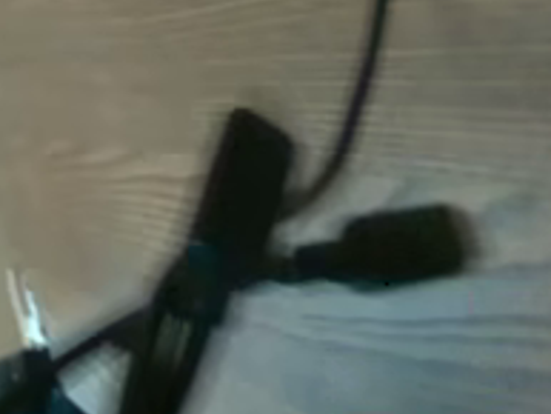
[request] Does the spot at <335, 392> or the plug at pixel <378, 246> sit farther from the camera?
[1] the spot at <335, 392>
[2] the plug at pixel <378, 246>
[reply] 1
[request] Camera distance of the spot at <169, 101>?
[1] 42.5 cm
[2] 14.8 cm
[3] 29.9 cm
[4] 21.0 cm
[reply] 1
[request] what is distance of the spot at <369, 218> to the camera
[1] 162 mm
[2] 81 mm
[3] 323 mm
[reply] 3
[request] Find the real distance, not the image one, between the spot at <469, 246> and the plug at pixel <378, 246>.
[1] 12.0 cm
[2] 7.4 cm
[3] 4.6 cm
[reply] 3
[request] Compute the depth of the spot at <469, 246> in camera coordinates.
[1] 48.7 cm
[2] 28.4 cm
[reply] 2
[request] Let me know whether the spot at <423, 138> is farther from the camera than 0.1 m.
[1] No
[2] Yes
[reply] 2
